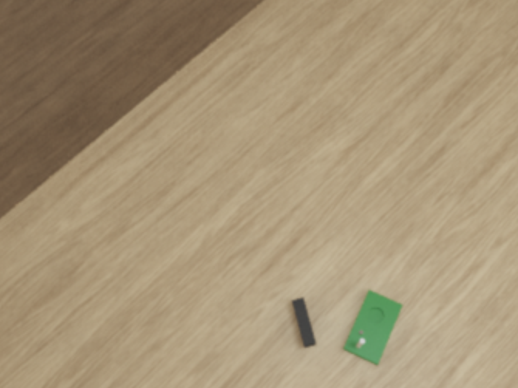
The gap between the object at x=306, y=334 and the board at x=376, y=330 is 3 cm.
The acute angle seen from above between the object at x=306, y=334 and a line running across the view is 76°.
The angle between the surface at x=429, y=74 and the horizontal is 0°.
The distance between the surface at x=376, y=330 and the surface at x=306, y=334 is 9 cm.
